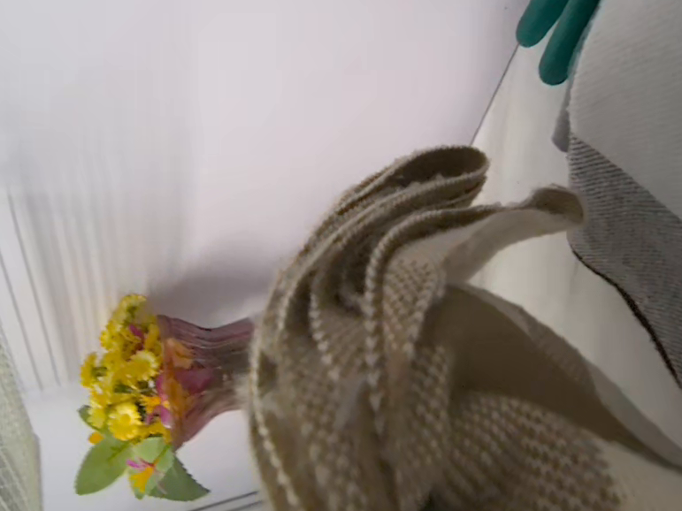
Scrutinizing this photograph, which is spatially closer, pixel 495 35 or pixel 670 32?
pixel 670 32

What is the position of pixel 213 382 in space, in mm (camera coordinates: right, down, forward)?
(-94, 87, 468)

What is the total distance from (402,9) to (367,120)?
0.276ft

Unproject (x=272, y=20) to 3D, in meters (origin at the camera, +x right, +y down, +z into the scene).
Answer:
(-0.038, -0.123, 0.325)

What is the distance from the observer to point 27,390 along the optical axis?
54.3cm

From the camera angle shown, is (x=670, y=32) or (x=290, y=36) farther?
(x=290, y=36)

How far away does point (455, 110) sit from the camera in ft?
1.40

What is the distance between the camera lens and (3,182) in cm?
35.9

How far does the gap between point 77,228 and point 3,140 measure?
86 millimetres

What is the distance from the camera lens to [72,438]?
0.65 m

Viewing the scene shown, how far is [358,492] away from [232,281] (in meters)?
0.45

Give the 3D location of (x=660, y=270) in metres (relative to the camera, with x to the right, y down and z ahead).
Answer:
(0.119, 0.005, 0.215)

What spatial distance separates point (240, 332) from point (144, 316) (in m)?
0.08

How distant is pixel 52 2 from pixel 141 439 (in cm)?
29.2

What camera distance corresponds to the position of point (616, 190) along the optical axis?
213mm

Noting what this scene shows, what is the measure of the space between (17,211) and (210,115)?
13.2 centimetres

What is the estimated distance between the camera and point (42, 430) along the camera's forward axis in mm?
614

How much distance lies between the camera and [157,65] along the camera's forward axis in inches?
12.90

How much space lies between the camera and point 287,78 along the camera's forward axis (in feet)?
1.18

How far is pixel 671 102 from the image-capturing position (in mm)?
167
